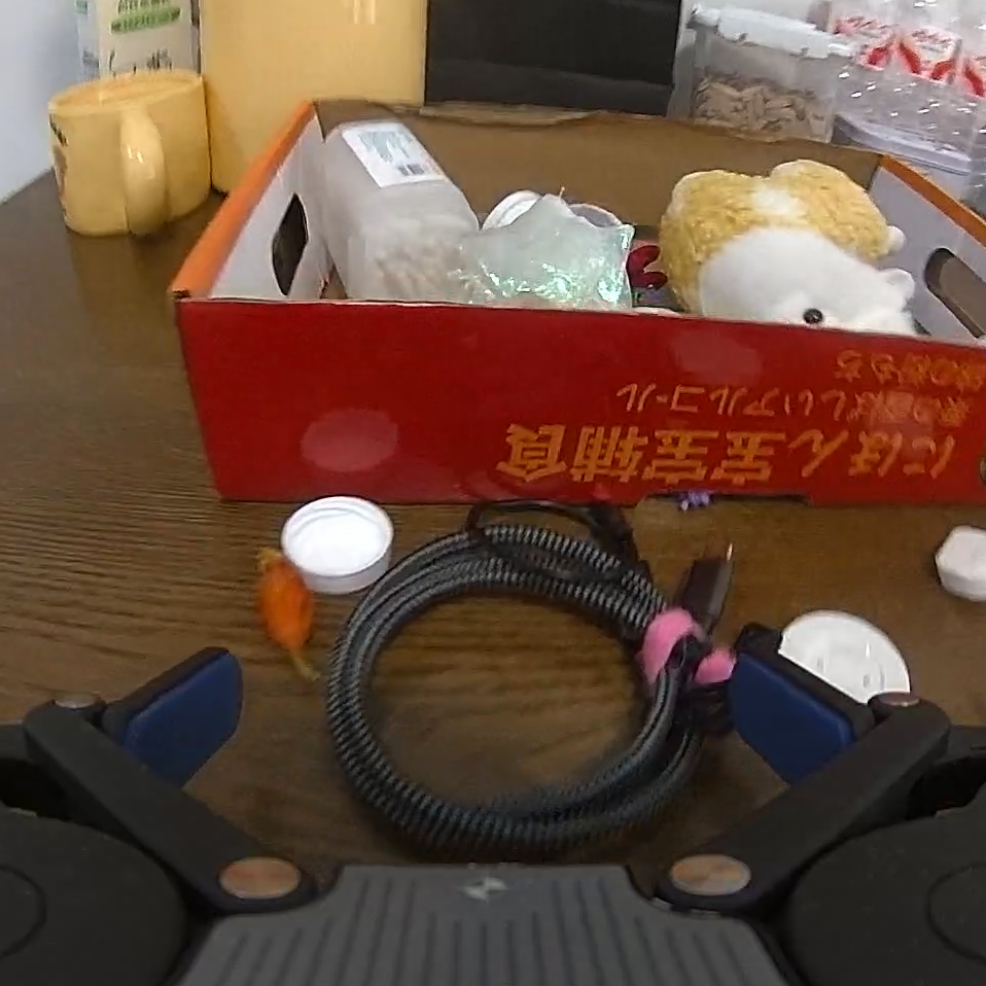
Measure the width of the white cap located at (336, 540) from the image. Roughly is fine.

3 centimetres

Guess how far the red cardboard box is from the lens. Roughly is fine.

20 centimetres

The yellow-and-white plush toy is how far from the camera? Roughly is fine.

24 centimetres

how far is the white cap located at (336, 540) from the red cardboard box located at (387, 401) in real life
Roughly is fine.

4 centimetres

